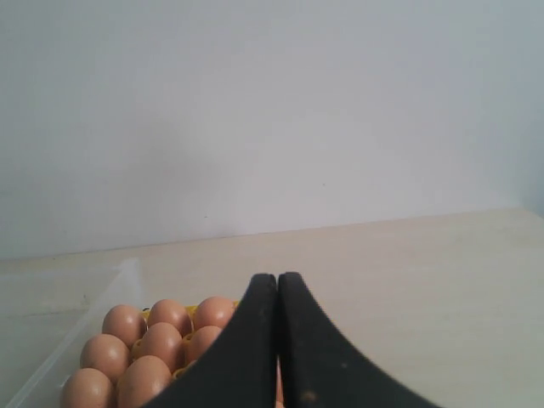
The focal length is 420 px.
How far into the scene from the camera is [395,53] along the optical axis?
24.43 inches

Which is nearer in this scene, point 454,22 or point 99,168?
point 454,22

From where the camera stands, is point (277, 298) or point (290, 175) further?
point (290, 175)

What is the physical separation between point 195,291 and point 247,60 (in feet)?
1.119

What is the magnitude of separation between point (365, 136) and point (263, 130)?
163 millimetres

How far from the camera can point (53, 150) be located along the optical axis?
2.211ft

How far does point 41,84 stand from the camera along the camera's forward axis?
634 millimetres

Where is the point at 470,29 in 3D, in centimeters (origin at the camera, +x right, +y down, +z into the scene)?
(28.7, -22.9, 60.9)

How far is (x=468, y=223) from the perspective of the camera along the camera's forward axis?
2.289 ft

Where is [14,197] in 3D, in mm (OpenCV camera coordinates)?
(-427, 16, 704)

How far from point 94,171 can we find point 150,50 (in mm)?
219

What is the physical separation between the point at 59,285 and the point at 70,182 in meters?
0.218

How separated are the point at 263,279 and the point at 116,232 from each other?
67.8 centimetres

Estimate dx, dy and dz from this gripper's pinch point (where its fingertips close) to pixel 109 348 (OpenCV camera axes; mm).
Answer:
(-141, 105, 243)

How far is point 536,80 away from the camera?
2.093 feet

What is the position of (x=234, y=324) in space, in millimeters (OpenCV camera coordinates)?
(-8, 29, 88)

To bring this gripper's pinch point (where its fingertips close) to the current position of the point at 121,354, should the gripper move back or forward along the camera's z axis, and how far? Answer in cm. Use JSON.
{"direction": "forward", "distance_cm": 24.8}

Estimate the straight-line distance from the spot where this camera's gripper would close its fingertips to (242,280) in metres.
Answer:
0.479

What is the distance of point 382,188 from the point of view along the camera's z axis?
2.314 ft

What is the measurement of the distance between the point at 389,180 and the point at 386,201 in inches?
1.47

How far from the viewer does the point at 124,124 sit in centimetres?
65.9

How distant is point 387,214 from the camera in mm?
724

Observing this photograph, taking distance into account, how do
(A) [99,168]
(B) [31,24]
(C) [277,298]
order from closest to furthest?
(C) [277,298] → (B) [31,24] → (A) [99,168]

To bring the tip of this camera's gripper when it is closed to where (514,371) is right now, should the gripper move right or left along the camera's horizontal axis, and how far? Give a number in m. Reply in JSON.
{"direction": "right", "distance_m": 0.226}

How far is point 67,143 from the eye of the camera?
66.9cm

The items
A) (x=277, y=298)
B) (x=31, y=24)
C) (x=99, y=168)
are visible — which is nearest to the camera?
(x=277, y=298)
